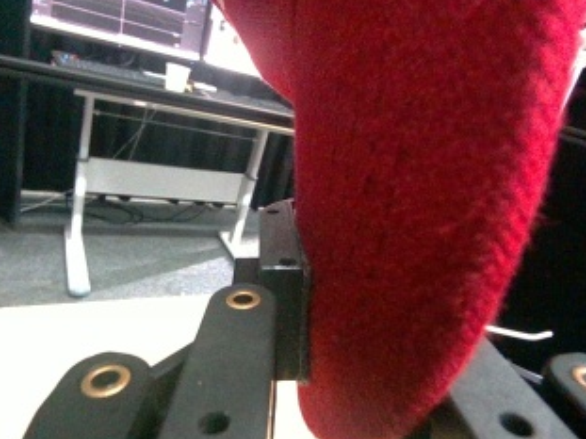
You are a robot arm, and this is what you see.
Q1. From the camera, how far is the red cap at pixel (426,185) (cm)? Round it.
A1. Approx. 5 cm

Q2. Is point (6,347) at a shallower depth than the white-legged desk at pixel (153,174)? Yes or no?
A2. Yes

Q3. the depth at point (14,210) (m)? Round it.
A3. Approx. 1.41 m

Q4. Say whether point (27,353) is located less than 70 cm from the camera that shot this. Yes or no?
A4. Yes

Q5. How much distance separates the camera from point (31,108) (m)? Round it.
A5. Approx. 1.64 m

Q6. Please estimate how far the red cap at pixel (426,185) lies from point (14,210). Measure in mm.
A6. Approx. 1700 mm

